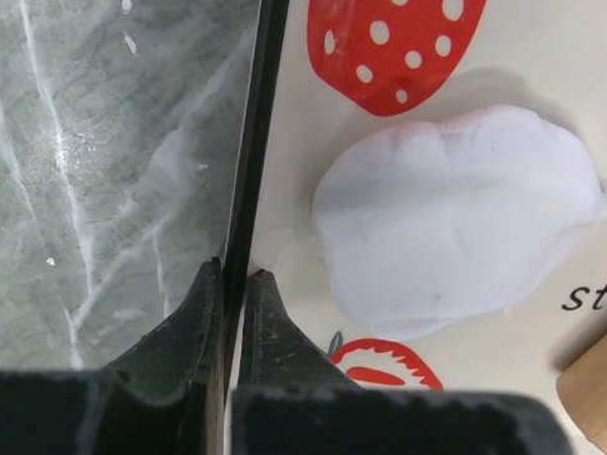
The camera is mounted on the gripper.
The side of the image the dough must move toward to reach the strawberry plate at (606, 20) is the right.
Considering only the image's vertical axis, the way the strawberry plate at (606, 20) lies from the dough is up.
